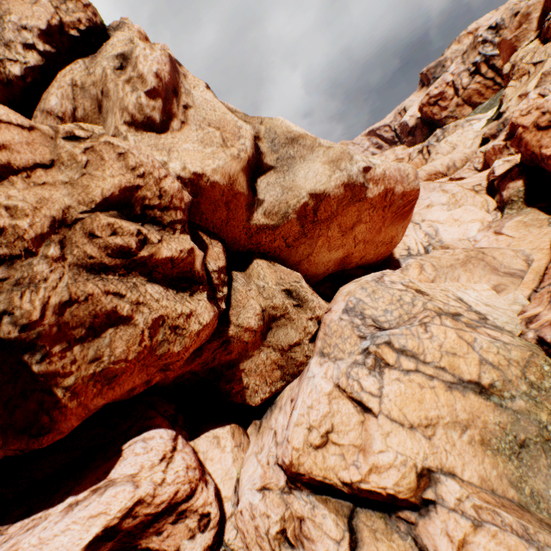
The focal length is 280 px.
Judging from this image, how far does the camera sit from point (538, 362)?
7863mm

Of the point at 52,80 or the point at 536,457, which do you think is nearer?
the point at 536,457

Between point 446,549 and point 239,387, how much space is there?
7.21m

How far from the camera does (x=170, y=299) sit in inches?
290

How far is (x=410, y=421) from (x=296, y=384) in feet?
14.4

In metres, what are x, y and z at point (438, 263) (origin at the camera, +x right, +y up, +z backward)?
(7.13, 0.55, -12.05)

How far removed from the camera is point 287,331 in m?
10.3

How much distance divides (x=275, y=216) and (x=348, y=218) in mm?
2650

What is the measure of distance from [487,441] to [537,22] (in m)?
33.2

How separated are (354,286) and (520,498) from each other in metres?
6.93

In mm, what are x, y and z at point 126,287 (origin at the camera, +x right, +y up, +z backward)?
(-3694, -309, -6812)

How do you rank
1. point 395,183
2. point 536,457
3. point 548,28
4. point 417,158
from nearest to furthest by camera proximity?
point 536,457, point 395,183, point 548,28, point 417,158

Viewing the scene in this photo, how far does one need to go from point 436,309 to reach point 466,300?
110 inches

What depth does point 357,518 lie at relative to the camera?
7.19m

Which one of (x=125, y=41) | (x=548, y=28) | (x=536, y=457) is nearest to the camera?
(x=536, y=457)

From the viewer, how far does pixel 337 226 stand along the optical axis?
1030 cm

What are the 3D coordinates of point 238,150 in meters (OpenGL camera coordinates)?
(-1.19, 3.99, -8.77)

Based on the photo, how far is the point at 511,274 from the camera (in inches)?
448

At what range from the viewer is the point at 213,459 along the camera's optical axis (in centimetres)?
1011

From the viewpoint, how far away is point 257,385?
10852mm

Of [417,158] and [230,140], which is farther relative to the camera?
[417,158]

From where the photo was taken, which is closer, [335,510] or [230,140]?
[335,510]

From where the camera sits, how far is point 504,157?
1841 centimetres
